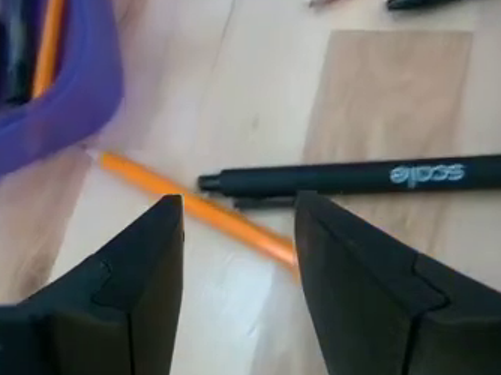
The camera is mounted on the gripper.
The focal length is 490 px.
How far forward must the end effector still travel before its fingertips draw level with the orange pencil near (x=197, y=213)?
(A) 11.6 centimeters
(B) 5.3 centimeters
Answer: B
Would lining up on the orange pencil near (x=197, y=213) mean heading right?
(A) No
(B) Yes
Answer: A
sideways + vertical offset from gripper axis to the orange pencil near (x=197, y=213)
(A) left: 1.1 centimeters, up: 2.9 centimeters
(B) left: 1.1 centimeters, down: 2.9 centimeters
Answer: B
